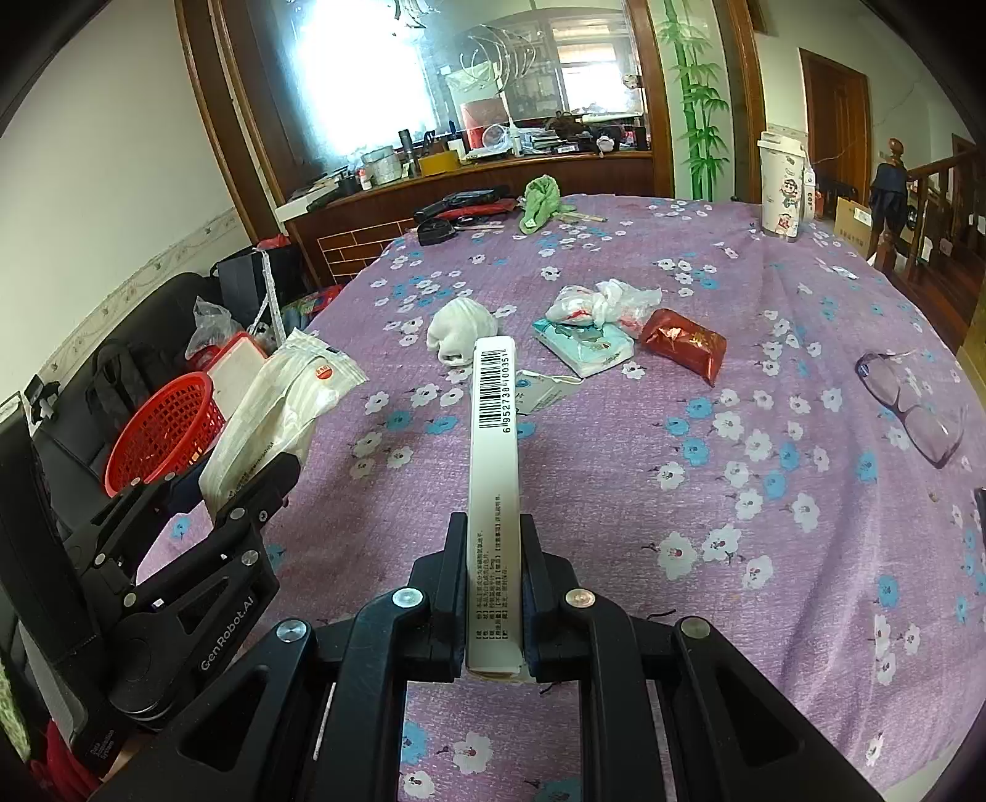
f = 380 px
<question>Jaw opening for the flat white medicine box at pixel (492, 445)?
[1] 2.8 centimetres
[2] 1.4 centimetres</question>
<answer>2</answer>
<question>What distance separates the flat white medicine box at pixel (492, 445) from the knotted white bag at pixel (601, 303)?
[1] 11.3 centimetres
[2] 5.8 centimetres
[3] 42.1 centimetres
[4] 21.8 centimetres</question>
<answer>4</answer>
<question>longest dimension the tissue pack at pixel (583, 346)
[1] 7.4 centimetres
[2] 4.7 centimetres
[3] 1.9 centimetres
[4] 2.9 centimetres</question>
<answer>1</answer>
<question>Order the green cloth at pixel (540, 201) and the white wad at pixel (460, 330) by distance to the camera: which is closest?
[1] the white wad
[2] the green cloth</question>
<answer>1</answer>
